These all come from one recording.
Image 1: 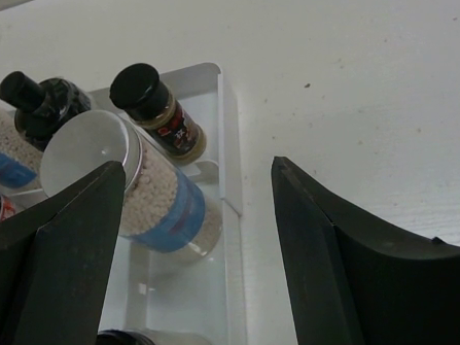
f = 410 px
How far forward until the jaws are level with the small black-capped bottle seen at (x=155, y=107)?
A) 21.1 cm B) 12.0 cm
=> B
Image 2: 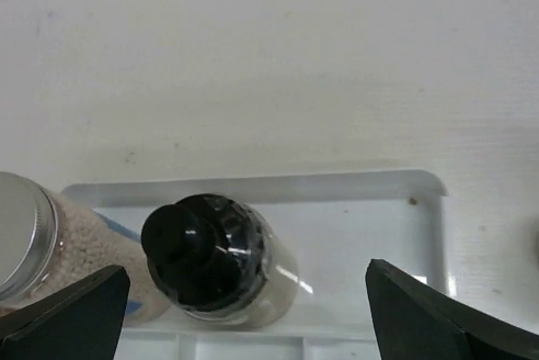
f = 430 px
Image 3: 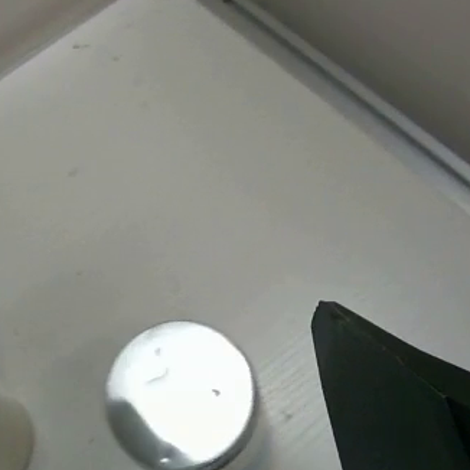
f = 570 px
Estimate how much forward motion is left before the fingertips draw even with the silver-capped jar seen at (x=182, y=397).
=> 1.2 cm
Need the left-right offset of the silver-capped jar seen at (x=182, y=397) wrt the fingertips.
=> right: 1.0 cm
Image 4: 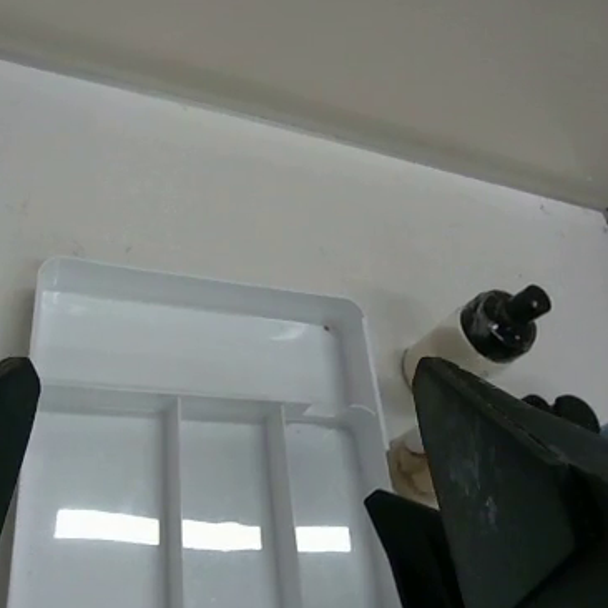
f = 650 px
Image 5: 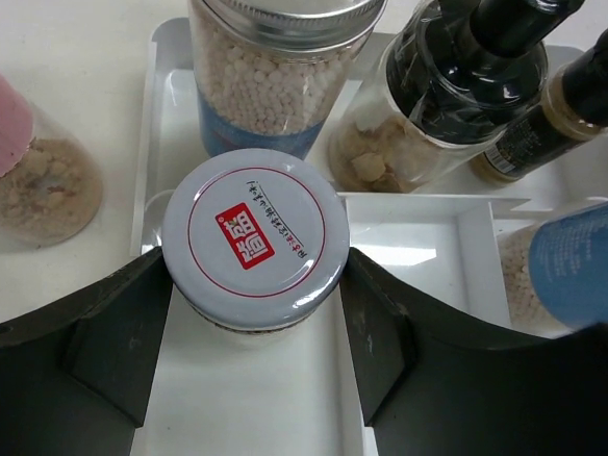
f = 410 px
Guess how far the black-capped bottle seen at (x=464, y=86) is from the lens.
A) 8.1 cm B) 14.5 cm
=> B
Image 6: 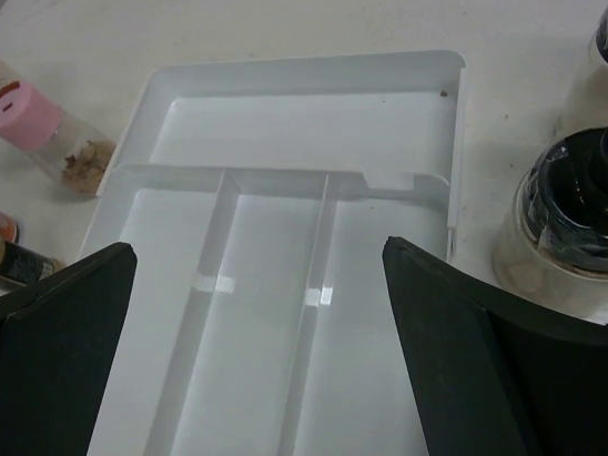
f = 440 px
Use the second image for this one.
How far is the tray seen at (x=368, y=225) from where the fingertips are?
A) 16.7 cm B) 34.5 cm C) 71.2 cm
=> A
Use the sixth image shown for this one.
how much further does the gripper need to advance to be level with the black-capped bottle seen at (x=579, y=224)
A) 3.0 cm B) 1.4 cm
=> B
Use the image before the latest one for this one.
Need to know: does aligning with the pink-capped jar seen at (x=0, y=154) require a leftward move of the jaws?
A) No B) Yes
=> B
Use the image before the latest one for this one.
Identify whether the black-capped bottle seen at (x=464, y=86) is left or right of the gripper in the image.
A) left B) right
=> B
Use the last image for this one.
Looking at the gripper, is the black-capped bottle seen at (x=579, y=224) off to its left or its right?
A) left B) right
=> B
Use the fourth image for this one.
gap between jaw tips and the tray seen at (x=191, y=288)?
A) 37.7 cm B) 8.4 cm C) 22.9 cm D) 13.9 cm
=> A
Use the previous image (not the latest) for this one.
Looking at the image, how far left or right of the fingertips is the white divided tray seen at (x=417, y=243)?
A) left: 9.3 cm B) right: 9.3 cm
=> B
